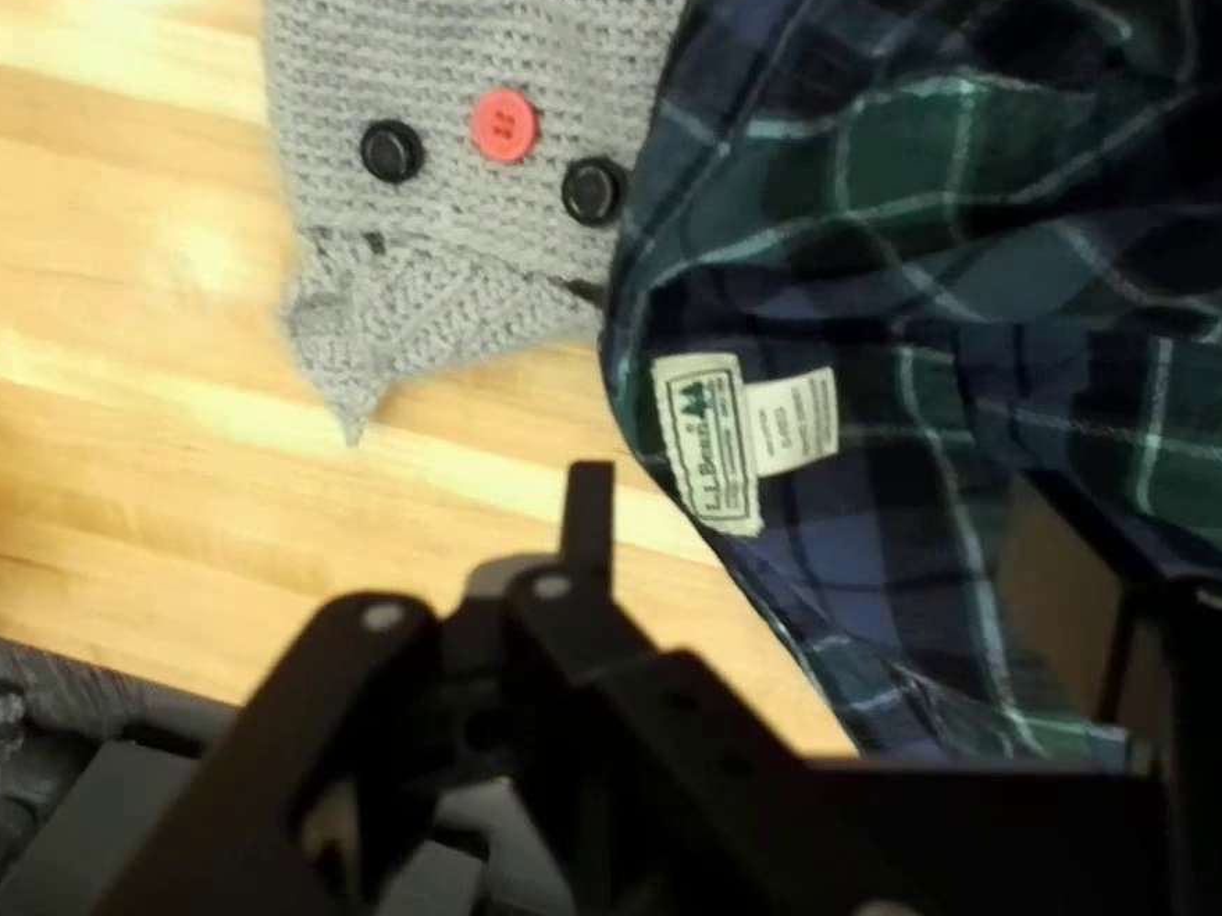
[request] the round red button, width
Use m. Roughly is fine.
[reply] 0.02m
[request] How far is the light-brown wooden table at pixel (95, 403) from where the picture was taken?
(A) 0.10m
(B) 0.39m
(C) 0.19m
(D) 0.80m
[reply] B
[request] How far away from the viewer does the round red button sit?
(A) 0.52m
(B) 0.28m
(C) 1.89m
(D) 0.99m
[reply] B
